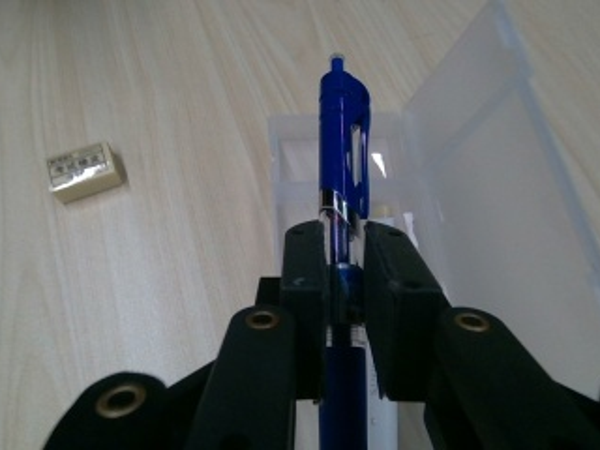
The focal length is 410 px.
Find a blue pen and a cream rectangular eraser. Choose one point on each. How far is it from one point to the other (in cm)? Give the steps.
Blue pen: at (344, 100), depth ~ 10.7 cm
Cream rectangular eraser: at (85, 171), depth ~ 20.4 cm
Difference in the image plane ~ 12.0 cm
Depth difference = 20.4 - 10.7 = 9.7 cm
Straight-line distance = sqrt(difference in the image plane**2 + depth difference**2) = sqrt(12.0**2 + 9.7**2) = 15.4 cm
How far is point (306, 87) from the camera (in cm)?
25.2
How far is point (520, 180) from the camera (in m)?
0.144
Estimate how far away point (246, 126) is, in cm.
23.7
